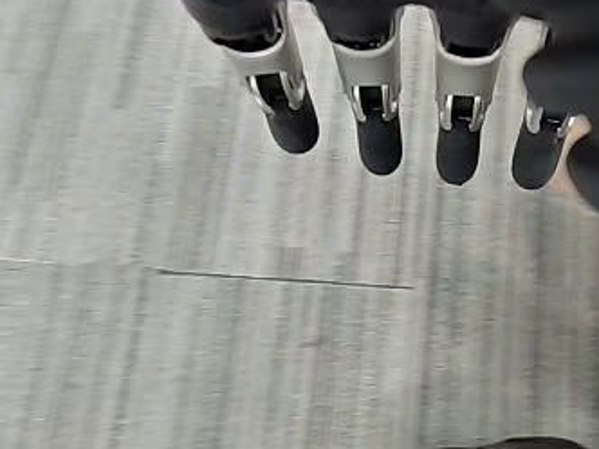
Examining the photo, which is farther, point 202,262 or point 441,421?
point 202,262

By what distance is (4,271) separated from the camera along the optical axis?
2.487ft

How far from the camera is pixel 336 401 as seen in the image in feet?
2.04

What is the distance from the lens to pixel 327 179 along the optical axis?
0.72 m

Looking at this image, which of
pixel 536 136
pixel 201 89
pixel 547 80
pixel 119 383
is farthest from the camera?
pixel 201 89

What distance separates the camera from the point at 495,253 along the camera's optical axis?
2.114 feet

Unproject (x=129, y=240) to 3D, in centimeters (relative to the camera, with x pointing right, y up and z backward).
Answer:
(-19.9, -2.4, -74.4)

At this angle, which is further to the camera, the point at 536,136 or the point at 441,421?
the point at 441,421

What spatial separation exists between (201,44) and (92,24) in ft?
0.50

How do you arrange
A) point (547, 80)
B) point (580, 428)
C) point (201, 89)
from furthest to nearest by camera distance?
point (201, 89)
point (580, 428)
point (547, 80)

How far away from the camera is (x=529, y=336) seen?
23.66 inches

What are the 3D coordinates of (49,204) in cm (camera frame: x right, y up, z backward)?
(-29.7, 1.8, -78.3)

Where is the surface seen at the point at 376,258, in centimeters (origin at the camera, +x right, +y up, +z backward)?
(9.0, -4.0, -67.2)

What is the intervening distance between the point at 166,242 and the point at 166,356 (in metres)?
0.14

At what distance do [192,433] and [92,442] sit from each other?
108mm

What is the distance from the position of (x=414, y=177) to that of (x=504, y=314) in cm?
20.3

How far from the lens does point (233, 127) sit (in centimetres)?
77.5

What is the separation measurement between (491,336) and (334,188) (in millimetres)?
264

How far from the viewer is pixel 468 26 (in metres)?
0.12

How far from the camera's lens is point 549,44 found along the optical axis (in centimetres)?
6.9

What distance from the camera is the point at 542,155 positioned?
0.522 ft

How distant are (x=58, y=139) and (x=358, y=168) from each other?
381mm

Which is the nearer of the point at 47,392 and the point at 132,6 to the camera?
the point at 47,392
